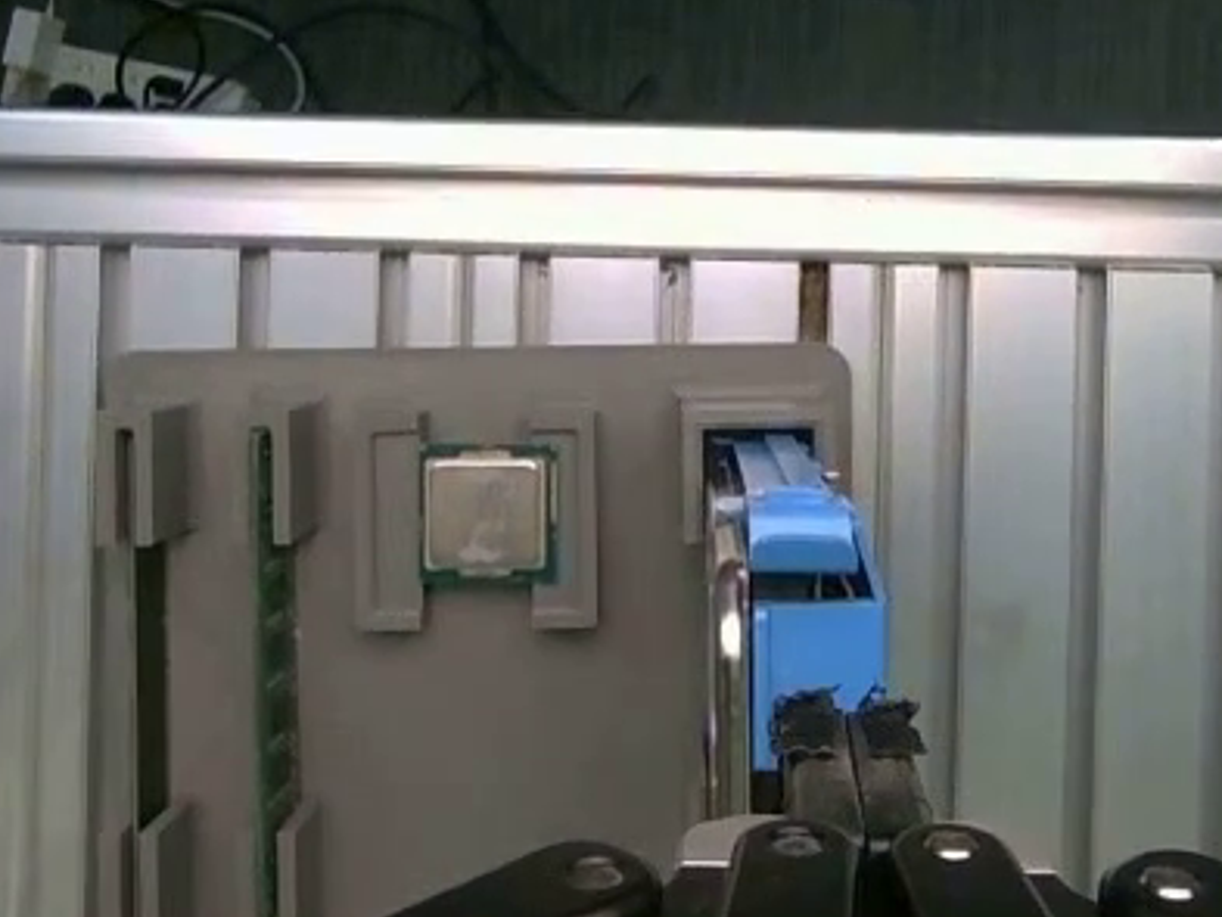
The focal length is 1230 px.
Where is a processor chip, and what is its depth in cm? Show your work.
Position in the image: (489, 508)
Endpoints: (488, 449), (488, 579)
Size in the image = 579 - 449 = 130 px
Physical size: about 3.5 cm
Depth = focal length * physical size / size in the image = 1230 * 3.5 / 130 = 33.1 cm
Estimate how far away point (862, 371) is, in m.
0.350
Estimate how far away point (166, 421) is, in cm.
32.3
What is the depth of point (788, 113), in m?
1.180
